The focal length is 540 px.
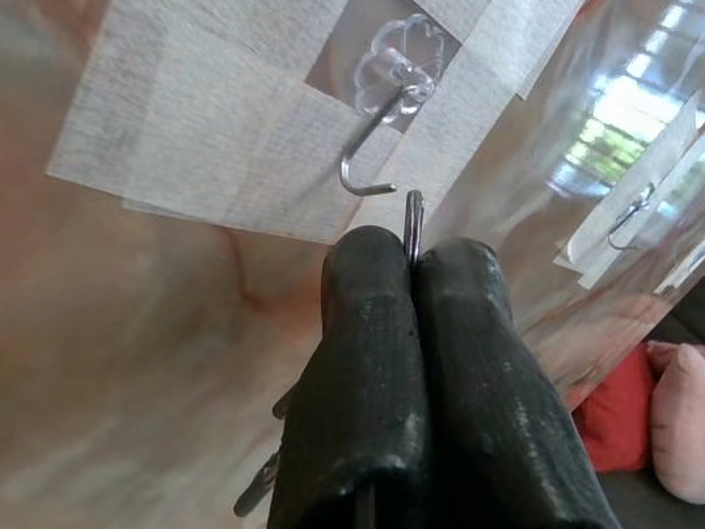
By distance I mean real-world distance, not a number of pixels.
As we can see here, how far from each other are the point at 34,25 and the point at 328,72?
0.172 feet

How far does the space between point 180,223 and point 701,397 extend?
1.007 metres

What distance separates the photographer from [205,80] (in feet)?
0.311

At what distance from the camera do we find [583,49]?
0.503ft

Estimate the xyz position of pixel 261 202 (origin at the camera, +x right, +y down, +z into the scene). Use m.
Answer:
(-0.021, -0.014, 0.121)

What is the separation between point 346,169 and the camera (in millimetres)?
126

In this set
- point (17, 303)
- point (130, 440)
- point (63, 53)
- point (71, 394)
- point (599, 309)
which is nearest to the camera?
point (63, 53)

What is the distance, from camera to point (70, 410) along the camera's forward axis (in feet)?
0.435

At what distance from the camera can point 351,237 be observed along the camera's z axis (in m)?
0.100

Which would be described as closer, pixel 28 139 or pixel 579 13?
pixel 28 139

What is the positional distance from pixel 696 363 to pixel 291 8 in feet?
3.307

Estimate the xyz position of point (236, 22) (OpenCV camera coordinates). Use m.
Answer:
(-0.020, -0.042, 0.091)

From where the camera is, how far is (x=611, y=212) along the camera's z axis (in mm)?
262

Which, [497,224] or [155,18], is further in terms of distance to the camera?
[497,224]

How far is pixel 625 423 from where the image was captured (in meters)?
0.898

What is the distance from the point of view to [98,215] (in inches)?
3.97

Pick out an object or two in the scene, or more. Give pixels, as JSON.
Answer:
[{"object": "key ring", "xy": [413, 212]}]

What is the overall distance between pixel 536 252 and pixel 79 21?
20.8 centimetres
